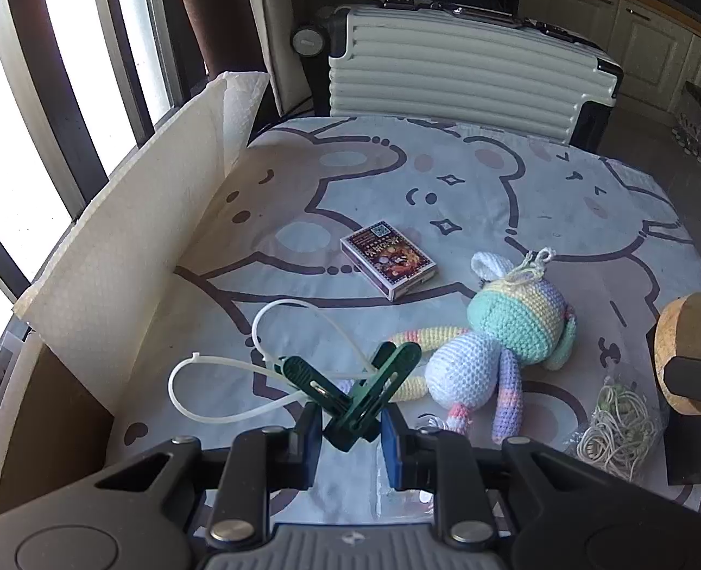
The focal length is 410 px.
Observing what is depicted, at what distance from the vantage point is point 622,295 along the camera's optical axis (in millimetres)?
390

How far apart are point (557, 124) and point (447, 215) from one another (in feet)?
1.697

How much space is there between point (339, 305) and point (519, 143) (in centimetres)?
43.3

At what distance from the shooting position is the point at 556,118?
2.425 ft

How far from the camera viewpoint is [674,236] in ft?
1.524

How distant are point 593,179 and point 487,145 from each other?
7.04 inches

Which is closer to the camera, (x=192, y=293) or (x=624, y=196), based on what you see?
(x=192, y=293)

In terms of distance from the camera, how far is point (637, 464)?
10.51 inches

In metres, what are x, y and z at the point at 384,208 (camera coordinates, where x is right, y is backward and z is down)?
(0.039, -0.469, -0.090)

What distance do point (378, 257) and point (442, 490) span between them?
34.2cm

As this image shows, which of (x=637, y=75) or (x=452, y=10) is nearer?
(x=452, y=10)

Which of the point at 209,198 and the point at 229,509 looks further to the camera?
the point at 209,198

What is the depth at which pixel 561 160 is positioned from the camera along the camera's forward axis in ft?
1.849

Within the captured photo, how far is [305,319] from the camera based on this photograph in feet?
1.206

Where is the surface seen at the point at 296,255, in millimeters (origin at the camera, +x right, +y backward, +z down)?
(-56, -419, -31)

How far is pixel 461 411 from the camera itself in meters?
0.290

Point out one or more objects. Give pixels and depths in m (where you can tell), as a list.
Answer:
- cardboard wall (49,443)
- crocheted pastel bunny (495,351): 0.310 m
- cream foam sheet (134,246)
- small clear packet (405,506)
- bear-print cloth (460,193): 0.493 m
- small card box (387,257): 0.403 m

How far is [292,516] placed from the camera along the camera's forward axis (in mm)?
257
